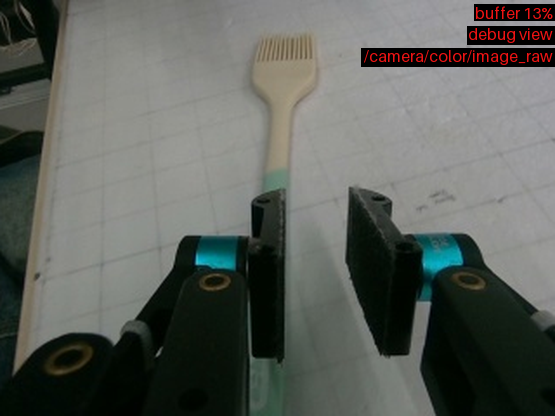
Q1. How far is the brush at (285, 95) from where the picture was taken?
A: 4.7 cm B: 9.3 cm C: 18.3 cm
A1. C

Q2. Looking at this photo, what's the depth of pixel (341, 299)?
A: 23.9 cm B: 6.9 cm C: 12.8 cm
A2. C

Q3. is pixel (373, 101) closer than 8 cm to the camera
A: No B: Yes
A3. A

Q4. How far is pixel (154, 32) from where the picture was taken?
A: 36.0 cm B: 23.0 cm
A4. B

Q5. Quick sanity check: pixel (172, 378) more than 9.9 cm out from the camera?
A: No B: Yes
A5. A

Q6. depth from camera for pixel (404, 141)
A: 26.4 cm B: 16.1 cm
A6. B

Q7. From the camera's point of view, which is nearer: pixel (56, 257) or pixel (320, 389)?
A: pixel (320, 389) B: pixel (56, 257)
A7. A

